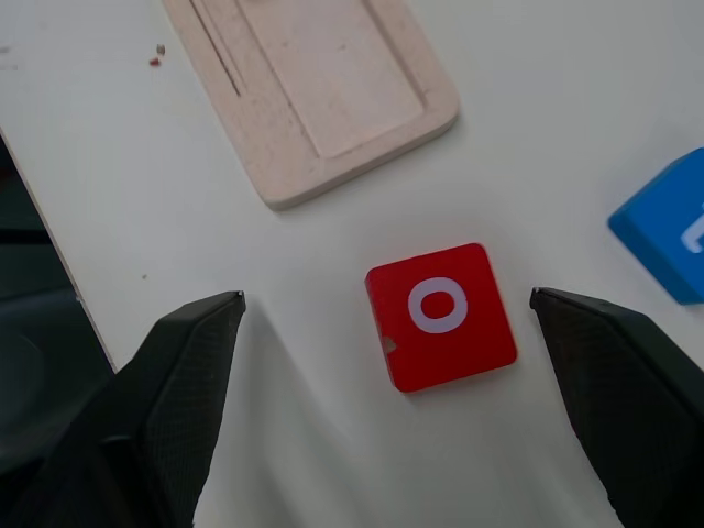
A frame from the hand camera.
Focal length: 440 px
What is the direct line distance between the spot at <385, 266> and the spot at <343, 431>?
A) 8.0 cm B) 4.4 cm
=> B
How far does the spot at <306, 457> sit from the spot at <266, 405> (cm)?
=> 1.7 cm.
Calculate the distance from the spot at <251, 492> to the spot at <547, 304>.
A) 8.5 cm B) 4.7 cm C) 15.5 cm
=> A
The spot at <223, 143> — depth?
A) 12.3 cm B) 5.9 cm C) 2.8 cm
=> A
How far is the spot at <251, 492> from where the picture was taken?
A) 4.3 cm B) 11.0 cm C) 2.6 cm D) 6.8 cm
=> B
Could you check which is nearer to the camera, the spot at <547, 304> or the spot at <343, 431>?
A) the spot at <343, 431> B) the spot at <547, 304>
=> B
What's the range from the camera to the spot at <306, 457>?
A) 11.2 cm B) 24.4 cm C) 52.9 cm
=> A
